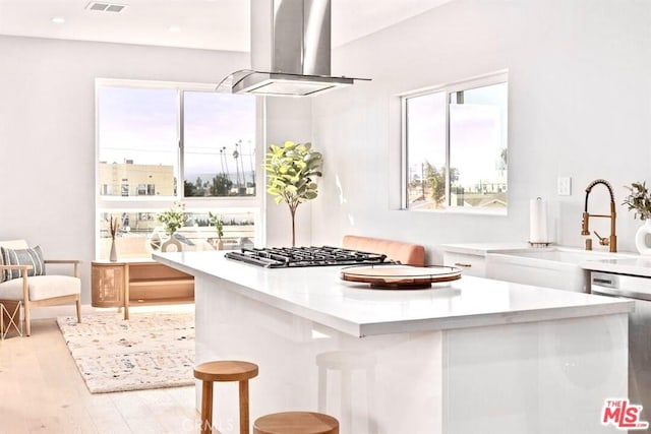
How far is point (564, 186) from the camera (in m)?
5.02
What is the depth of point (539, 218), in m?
4.90
